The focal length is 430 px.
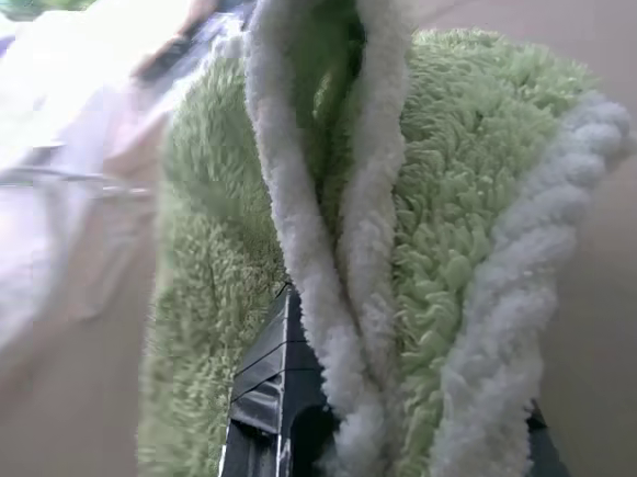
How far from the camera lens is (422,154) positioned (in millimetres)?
64

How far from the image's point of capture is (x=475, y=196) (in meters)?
0.060

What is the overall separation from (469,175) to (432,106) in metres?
0.015

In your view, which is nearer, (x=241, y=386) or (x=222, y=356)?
(x=241, y=386)

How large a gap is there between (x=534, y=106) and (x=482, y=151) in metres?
0.013

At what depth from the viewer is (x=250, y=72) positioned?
0.197 feet

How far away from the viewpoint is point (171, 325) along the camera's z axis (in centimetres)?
9.7

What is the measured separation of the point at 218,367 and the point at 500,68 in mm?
79

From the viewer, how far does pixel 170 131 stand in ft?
0.342

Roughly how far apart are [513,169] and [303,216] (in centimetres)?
3.1

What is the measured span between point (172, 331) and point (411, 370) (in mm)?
60

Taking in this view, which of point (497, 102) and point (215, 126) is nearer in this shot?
point (497, 102)

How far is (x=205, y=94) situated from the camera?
9.8 centimetres

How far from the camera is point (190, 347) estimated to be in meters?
0.095

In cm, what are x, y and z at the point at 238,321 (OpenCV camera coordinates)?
(-1.7, 1.8, 9.3)

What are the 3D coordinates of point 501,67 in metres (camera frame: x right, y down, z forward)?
(0.032, -0.030, 0.075)

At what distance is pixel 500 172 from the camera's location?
2.43 inches

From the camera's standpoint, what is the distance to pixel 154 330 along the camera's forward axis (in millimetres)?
100

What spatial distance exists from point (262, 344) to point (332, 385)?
15 mm

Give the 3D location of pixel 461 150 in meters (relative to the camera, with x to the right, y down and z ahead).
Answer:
(0.021, -0.013, 0.064)
